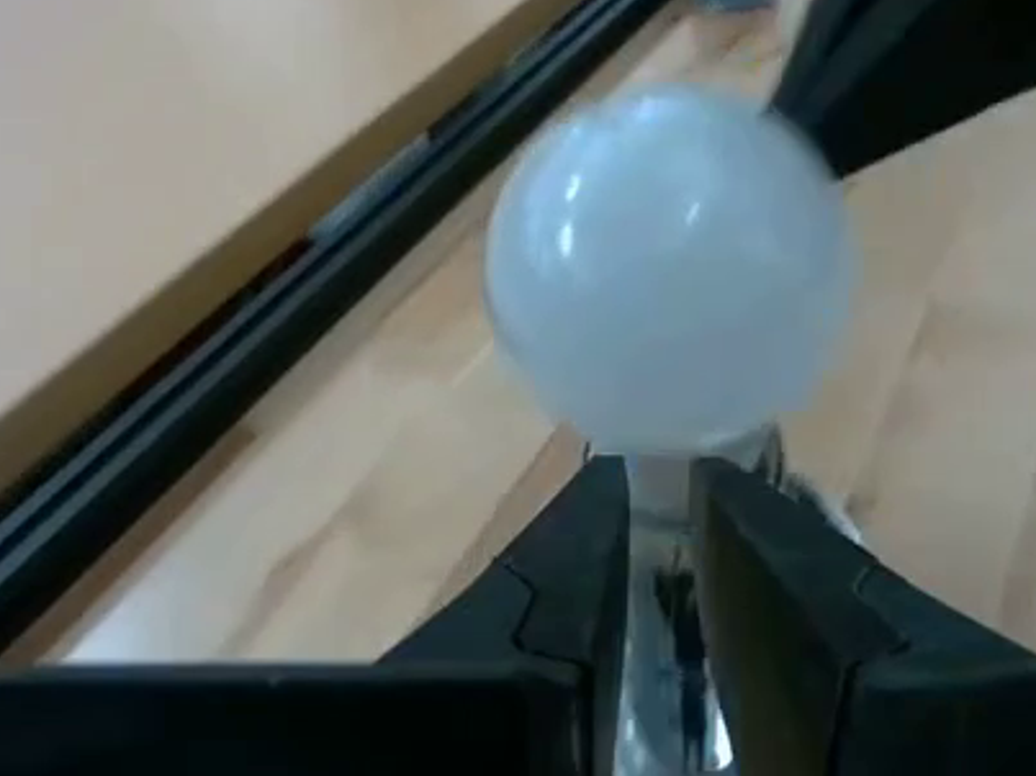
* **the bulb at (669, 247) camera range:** 11.1 cm
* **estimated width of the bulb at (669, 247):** 5.4 cm
